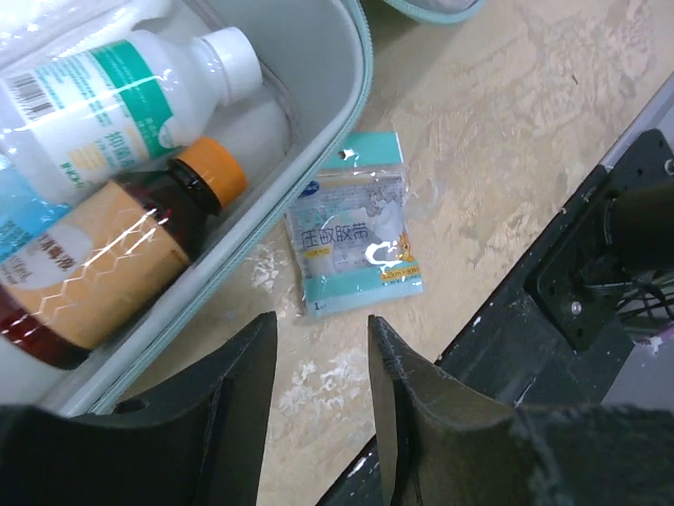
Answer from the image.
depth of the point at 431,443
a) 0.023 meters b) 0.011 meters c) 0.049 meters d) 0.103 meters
c
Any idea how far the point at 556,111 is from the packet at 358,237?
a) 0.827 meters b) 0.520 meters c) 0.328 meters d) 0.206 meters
d
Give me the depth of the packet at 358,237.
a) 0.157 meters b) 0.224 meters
b
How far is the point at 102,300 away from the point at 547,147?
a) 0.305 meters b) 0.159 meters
a
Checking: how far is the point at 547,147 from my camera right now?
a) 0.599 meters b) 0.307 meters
b
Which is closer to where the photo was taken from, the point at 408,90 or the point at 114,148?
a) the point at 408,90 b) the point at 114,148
b
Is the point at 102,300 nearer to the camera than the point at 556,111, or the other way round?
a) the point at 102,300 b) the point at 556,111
a
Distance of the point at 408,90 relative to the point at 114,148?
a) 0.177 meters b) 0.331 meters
a
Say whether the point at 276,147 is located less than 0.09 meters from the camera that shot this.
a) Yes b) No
b
